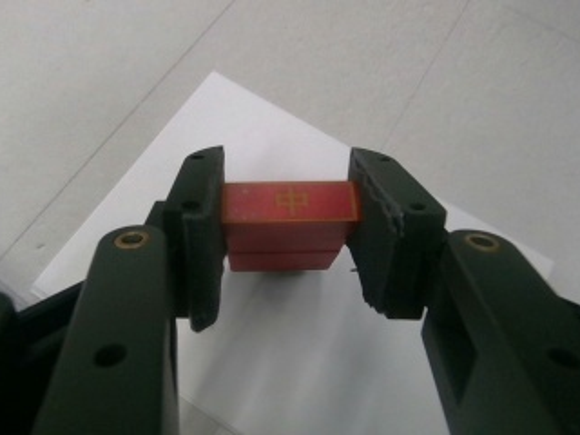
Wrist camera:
Tell me whether the spot at pixel (327, 343) is closer to the camera than the spot at pixel (410, 307). Write 1 for yes and 0 for no.

0

I want to know how far the spot at pixel (501, 223) is from the camera. Measure in inches.

Approximately 6.1 in.

Calculate the distance from the spot at pixel (410, 307) to the spot at pixel (365, 341). Measure in inches.

Close to 1.8 in.

